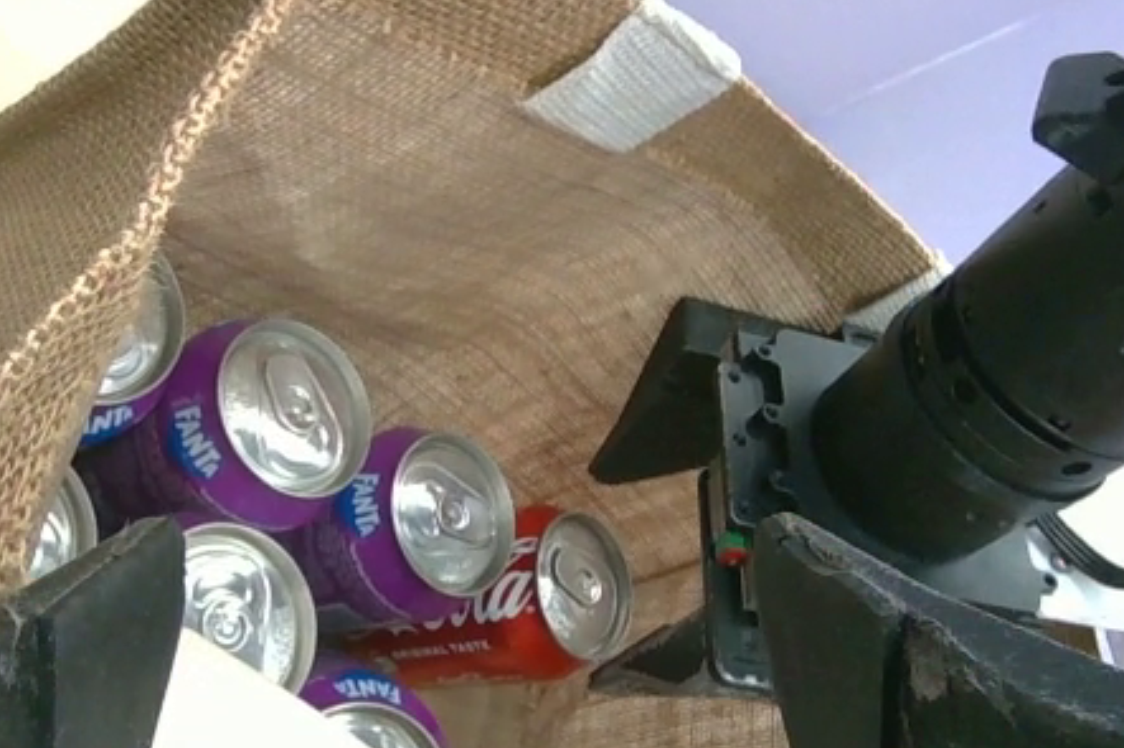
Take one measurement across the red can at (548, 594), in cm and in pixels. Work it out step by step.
Physical size ≈ 9.0 cm
Endpoints: (431, 683), (618, 543)
Apparent size = √((618 - 431)² + (683 - 543)²) = 234 px
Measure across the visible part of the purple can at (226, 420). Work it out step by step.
Physical size ≈ 5.5 cm
Endpoints: (222, 518), (231, 323)
Apparent size = √((231 - 222)² + (518 - 323)²) = 195 px
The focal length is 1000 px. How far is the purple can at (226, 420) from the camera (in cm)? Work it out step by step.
Depth = focal length × physical size / apparent size = 1000 × 5.5 / 195 = 28.2 cm
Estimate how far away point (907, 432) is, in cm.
22.6
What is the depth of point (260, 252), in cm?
28.6
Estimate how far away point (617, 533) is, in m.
0.41
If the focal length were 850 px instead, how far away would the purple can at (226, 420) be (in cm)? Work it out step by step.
Depth = focal length × physical size / apparent size = 850 × 5.5 / 195 = 24.0 cm
